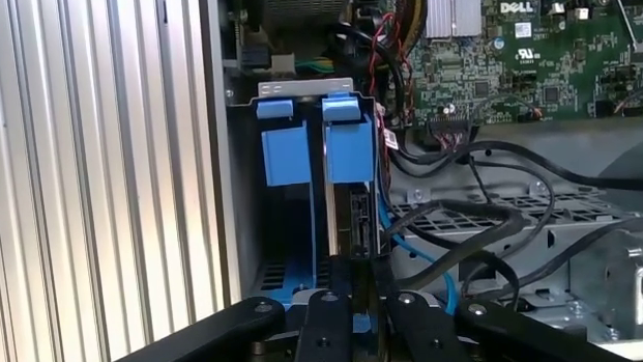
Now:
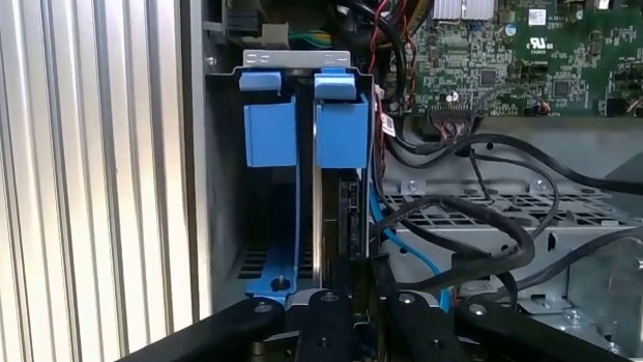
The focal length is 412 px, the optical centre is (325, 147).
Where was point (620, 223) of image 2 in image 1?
[614, 217]
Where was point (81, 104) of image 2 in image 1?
[103, 137]
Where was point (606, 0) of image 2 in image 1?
[585, 10]
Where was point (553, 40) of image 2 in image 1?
[540, 50]
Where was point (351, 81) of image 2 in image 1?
[355, 103]
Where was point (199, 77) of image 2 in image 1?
[222, 110]
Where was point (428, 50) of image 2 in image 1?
[423, 66]
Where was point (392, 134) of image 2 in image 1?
[396, 147]
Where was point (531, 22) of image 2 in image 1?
[518, 34]
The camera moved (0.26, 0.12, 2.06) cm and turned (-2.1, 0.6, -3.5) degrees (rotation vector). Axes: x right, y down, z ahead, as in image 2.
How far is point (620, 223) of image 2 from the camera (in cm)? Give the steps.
Same point in image 1: (614, 217)
Lens distortion: small
Without the rotation = (614, 217) rotated by (2.1, -0.6, 3.5) degrees = (602, 218)
Parallax in x = 602 - 620 = -18 px
Pixels from centre = 602 - 325 = 277 px
Depth = (focal length · move right - pixels from centre · move ahead) / parallax = (412 · 0.26 - 277 · 2.06) / (-18) = (107.12 - 570.62) / (-18) = -463.5 / (-18) = 25.8 cm
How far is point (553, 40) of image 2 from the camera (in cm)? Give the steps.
Same point in image 1: (540, 50)
Lens distortion: small
Without the rotation = (540, 50) rotated by (2.1, -0.6, 3.5) degrees = (542, 48)
Parallax in x = 542 - 553 = -11 px
Pixels from centre = 542 - 325 = 217 px
Depth = (focal length · move right - pixels from centre · move ahead) / parallax = (412 · 0.26 - 217 · 2.06) / (-11) = (107.12 - 447.02) / (-11) = -339.9 / (-11) = 30.9 cm
